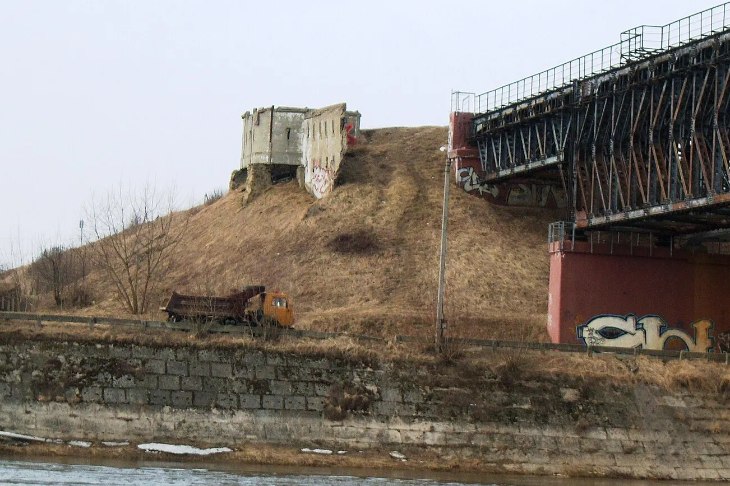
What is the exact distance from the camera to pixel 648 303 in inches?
2865

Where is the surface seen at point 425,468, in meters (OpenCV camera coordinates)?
(2.60, 9.63, 55.17)

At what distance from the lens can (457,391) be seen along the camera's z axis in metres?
59.7

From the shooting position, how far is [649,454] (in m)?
58.1

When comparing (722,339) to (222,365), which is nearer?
(222,365)

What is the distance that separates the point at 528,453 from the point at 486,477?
16.5ft

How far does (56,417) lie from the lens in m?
54.1

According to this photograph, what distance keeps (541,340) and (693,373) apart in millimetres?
11952

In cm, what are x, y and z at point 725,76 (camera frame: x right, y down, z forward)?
(1665, -769, 5899)

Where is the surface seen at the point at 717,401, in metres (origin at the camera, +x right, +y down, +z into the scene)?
(17.00, 7.65, 61.77)

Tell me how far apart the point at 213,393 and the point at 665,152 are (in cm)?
2581

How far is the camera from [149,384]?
56207 mm

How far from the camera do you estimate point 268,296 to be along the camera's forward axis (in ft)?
214

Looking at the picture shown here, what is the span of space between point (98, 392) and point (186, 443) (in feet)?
14.2

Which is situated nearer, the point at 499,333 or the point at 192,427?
the point at 192,427

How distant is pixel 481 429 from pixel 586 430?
4.97m

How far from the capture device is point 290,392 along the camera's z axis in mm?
57895

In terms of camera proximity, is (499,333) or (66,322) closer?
(66,322)

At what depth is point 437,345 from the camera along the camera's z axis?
62538 millimetres

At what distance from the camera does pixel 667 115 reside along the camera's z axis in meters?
64.4

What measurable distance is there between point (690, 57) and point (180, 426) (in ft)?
97.0
